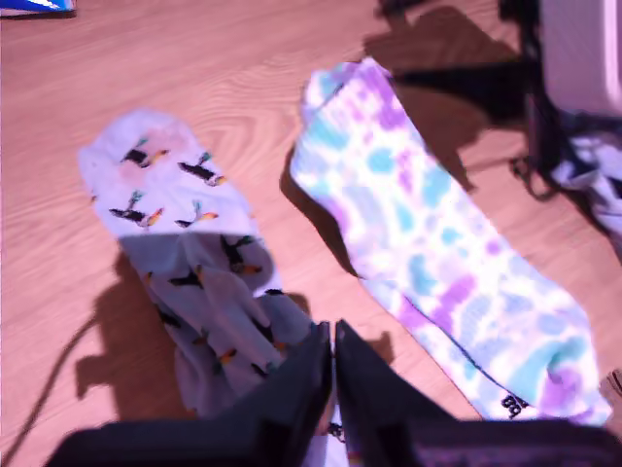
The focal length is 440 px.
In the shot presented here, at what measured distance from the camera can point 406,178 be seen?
0.28 m

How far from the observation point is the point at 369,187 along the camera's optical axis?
0.27 meters

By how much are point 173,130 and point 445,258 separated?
0.635 feet

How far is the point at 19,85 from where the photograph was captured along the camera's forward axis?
30.7 centimetres

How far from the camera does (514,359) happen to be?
0.28 meters

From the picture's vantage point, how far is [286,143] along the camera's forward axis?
326 millimetres

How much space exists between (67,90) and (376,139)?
22.1cm

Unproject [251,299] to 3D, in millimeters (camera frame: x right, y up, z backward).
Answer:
(-36, -33, -238)

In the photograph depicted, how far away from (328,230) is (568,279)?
0.18m

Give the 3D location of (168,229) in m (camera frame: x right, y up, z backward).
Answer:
(-0.087, 0.006, -0.257)

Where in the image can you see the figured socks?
(170, 195)

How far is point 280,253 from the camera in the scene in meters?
0.30

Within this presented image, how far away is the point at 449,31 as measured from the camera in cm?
38.4

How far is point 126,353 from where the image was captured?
0.864 feet

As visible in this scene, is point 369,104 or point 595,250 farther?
point 595,250

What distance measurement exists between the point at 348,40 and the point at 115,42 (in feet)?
0.59

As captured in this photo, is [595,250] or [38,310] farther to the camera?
[595,250]

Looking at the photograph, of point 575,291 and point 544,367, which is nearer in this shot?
point 544,367
